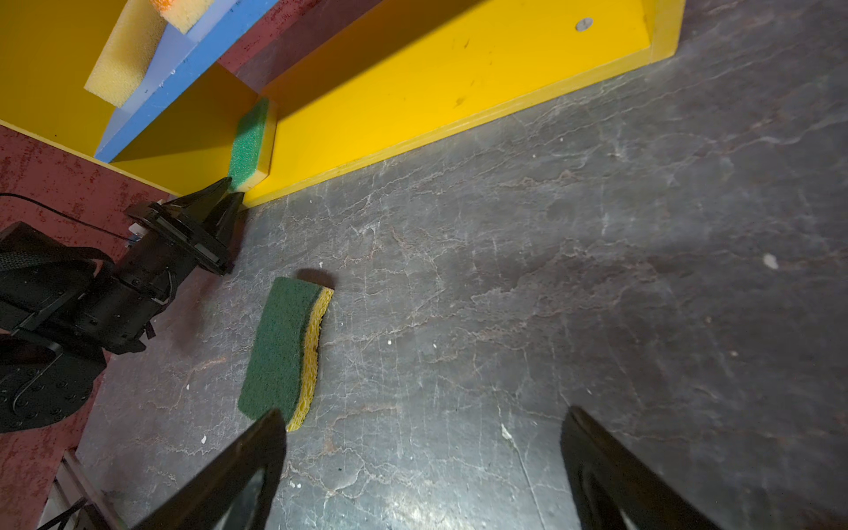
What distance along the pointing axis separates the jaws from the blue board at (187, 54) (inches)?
6.5 inches

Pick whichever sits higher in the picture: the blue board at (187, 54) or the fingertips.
the blue board at (187, 54)

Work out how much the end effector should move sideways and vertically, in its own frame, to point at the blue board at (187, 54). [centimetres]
left 15.3 centimetres, then up 11.3 centimetres

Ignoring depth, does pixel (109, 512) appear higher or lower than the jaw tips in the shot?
lower

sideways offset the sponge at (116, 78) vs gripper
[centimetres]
left 27.4 centimetres

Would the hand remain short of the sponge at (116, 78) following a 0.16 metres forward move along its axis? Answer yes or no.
yes

